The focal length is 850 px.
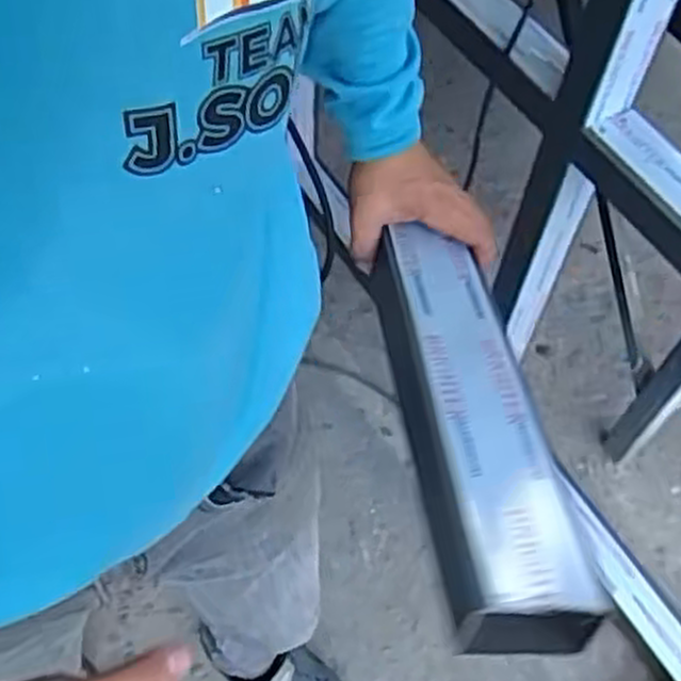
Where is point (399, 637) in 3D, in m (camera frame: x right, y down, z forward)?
(0.089, 0.449, 1.283)

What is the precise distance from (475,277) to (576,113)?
13.62 inches

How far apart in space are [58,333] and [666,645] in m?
1.223

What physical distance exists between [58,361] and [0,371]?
0.018 metres

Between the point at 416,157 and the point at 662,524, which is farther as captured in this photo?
the point at 662,524

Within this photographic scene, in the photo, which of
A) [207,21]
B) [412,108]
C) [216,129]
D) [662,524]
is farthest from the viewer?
[662,524]

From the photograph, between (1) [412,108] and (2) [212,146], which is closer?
(2) [212,146]

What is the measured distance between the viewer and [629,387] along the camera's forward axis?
4.912 ft

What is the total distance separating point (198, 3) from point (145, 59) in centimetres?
2.1

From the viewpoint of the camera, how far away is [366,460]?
1434 mm

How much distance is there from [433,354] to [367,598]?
848 millimetres

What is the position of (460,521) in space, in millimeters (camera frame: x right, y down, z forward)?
(66, 98, 461)

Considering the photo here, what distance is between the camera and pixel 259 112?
269 mm

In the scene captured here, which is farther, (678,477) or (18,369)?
(678,477)

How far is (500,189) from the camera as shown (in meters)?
1.000

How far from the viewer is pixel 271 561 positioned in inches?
26.33

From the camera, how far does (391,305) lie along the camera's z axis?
610 millimetres

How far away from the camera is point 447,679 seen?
1.242 metres

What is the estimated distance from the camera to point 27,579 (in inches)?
14.63

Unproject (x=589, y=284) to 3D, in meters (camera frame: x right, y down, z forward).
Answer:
(0.503, -0.114, 1.703)

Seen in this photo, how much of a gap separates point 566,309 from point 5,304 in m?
1.471

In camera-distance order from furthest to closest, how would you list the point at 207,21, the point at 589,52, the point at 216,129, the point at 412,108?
1. the point at 589,52
2. the point at 412,108
3. the point at 216,129
4. the point at 207,21

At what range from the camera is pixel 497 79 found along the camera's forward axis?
0.967 m
